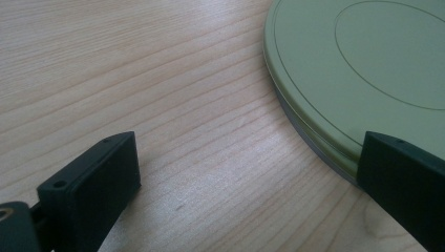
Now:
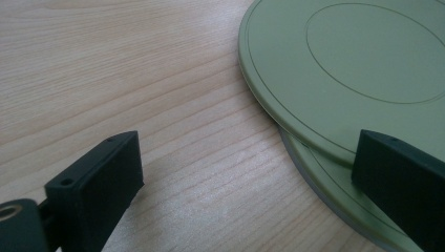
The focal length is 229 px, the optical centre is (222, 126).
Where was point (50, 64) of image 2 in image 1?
[43, 36]
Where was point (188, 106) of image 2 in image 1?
[188, 76]
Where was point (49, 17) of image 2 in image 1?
out of view
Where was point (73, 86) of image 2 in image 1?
[69, 58]
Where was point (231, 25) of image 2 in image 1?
out of view
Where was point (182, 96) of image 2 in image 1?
[181, 66]
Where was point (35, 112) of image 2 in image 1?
[30, 84]
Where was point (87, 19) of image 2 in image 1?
out of view
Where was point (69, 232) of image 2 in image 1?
on the gripper
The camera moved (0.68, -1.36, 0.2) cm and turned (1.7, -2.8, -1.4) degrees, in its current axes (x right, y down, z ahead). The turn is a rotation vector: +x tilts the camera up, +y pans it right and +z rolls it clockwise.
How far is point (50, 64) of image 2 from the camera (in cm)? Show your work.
Match in image 1: (43, 36)
Lens distortion: small
Without the rotation = (43, 36) rotated by (-1.7, 2.8, 1.4) degrees = (64, 43)
Disparity in y = 43 - 64 = -21 px
Pixels from centre = 43 - 126 = -83 px
Depth = (focal length × move down - pixels from centre × move ahead) / disparity = (229 × (-1.36) - (-83) × 0.2) / (-21) = (-311.44 - (-16.6)) / (-21) = -294.84 / (-21) = 14.0 cm
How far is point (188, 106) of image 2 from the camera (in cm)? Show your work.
Match in image 1: (188, 76)
Lens distortion: small
Without the rotation = (188, 76) rotated by (-1.7, 2.8, 1.4) degrees = (201, 83)
Disparity in y = 83 - 106 = -23 px
Pixels from centre = 83 - 126 = -43 px
Depth = (focal length × move down - pixels from centre × move ahead) / disparity = (229 × (-1.36) - (-43) × 0.2) / (-23) = (-311.44 - (-8.6)) / (-23) = -302.84 / (-23) = 13.2 cm
